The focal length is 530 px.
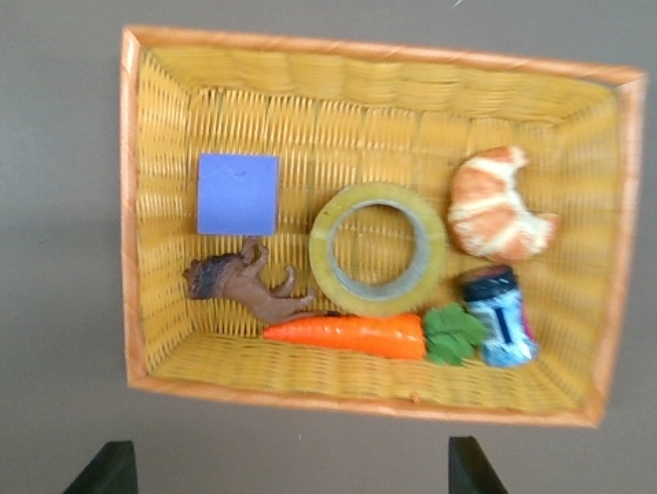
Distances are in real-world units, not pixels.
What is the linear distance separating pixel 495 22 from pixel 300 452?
425 mm

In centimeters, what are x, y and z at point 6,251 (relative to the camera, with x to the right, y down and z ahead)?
(-29.4, 0.4, 48.2)

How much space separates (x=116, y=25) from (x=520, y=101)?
34.7cm

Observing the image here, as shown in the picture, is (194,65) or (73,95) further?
(73,95)

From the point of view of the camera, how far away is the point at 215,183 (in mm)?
410

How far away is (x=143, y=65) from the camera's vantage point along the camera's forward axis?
39.9cm

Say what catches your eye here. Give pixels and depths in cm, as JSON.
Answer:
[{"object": "brown toy animal", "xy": [239, 284], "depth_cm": 45.3}, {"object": "small can", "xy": [503, 321], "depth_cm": 43.9}]

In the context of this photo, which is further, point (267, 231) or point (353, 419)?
point (353, 419)

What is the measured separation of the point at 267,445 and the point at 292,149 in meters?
0.277

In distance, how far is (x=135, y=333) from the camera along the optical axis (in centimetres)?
42.5

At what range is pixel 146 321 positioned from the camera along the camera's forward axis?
17.06 inches

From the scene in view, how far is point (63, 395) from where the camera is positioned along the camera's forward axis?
498 millimetres

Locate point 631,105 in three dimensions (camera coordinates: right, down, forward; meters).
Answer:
(0.228, -0.107, 0.398)

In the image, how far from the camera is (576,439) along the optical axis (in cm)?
50.0

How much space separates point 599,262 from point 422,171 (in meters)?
0.164

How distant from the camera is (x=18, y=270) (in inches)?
19.05

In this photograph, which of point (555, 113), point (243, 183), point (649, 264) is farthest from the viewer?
point (649, 264)

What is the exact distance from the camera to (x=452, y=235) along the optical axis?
47.5 cm
